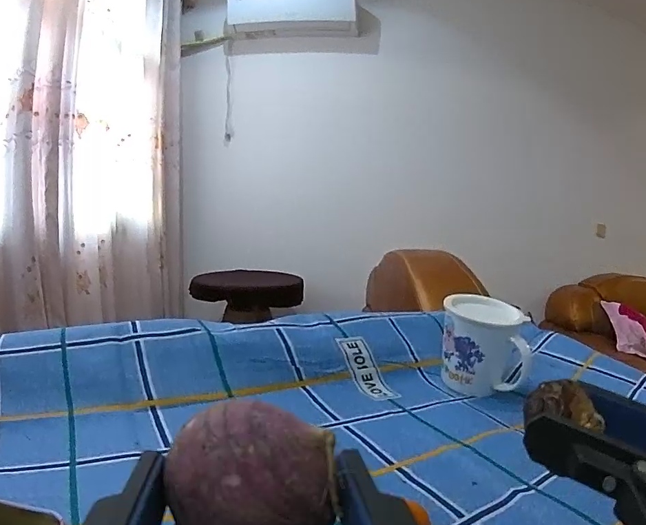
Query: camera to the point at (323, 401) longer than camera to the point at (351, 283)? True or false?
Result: False.
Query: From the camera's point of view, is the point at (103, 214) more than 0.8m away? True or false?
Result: True.
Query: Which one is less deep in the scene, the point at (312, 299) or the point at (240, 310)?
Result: point at (240, 310)
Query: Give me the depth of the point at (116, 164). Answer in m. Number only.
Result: 1.85
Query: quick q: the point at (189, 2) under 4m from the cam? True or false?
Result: True.
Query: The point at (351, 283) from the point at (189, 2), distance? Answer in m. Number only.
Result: 2.19
